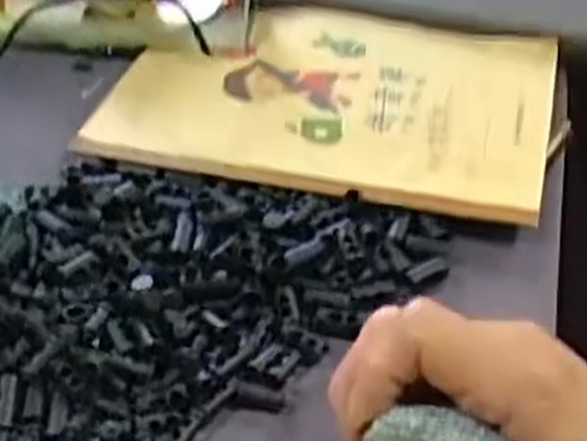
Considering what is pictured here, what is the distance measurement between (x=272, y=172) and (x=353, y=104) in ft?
0.204

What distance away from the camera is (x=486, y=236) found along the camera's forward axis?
416 mm

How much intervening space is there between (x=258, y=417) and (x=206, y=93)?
0.607 ft

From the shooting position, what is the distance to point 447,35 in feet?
1.730

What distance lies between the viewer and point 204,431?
0.345 meters

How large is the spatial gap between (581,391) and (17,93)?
0.324m

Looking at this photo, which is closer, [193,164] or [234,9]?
[193,164]

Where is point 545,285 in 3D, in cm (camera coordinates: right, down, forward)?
(10.5, 2.7, 41.0)

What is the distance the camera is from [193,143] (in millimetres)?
456

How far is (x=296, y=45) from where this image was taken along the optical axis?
50.9 cm

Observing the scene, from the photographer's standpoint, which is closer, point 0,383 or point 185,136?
point 0,383

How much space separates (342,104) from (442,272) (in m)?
0.110

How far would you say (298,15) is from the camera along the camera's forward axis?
20.75 inches

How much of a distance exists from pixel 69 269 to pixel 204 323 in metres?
0.058

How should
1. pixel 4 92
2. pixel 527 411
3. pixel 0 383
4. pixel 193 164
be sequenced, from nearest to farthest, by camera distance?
pixel 527 411 < pixel 0 383 < pixel 193 164 < pixel 4 92

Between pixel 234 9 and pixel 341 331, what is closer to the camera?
pixel 341 331

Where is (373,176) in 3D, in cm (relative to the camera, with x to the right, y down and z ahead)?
(3.5, -1.9, 43.3)

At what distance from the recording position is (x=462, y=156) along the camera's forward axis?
44.7 cm

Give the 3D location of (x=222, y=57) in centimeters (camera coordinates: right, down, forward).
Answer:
(-3.5, -8.2, 50.3)

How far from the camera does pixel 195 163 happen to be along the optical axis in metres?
0.447

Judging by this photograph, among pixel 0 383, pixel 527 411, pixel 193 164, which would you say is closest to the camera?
pixel 527 411

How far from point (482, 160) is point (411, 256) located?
0.073 meters

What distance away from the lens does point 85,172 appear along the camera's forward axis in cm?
44.5
